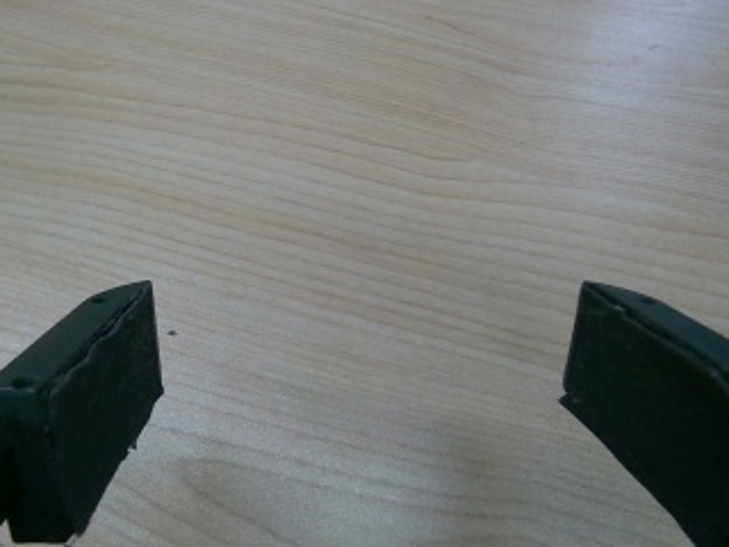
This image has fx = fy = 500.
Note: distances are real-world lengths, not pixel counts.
A straight line from the spot at x=629, y=245 to the spot at x=484, y=229 would be 48 millimetres long.
Depth-wise, the spot at x=554, y=495 exceeds the spot at x=684, y=388 by 46 millimetres.
Taking depth into account, the spot at x=265, y=176 and the spot at x=684, y=388 are 135 millimetres apart.
The range from the camera to the spot at x=336, y=370 is 133 millimetres.
The distance from the camera to the spot at x=265, y=176 is 172 millimetres.
